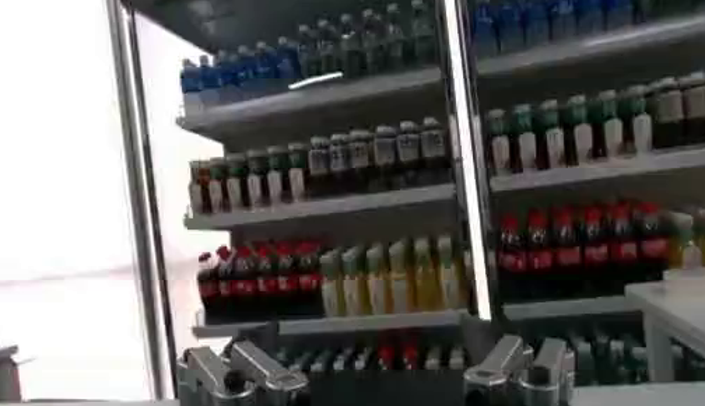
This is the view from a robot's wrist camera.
Operator: Is the camera closer to the point at (469,3) than to the point at (132,116)? Return a boolean.
Robot: True
Operator: The point at (126,73) and the point at (244,213): which one is nearer to the camera?
Robot: point at (244,213)
Operator: Roughly how far is the point at (140,350) from the point at (132,116) in the actual scene in meters?
Robot: 1.2
Operator: So how far away from us is the point at (523,115) in this picture in meters?
Robot: 1.3
Operator: Any idea how far the point at (523,115) is from the point at (126,73) in meters?
Robot: 2.0
Operator: distance from camera to the point at (140,350) in meters?
Robot: 2.3
Operator: I'd like the distance from the camera to the point at (17,95). (in meters)
Robot: 2.6
Operator: Based on this photo, what's the distance between the point at (17,95) and the point at (244,213) in meters?
Robot: 1.9
